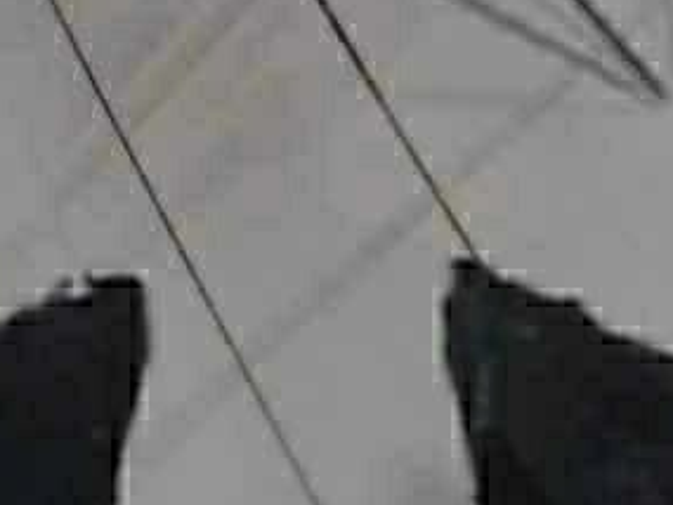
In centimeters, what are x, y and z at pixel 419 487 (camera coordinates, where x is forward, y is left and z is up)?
(142.4, -7.7, -21.9)

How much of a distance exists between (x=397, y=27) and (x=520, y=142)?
0.17 m

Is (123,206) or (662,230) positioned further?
(123,206)

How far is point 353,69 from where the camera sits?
4.732 feet

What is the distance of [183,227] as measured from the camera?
158.7 centimetres

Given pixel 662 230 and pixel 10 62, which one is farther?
pixel 10 62

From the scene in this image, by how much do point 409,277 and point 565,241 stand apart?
16.9cm

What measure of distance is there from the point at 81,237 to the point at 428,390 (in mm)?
475

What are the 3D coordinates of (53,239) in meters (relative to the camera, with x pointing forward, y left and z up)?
(1.702, 0.317, 0.015)

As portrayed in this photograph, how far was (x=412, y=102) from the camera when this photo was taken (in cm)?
140.3

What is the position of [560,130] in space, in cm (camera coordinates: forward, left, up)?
(131.0, -19.4, 10.5)

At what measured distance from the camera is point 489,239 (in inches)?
53.61

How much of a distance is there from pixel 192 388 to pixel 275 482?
0.14 m

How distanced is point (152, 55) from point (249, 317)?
0.987 ft

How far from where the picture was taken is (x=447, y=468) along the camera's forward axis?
1.41 meters

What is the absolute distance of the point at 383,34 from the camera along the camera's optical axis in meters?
1.42

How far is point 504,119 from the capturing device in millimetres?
1343

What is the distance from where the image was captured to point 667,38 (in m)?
1.25

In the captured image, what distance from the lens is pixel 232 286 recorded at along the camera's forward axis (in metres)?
1.55

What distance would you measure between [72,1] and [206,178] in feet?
0.91
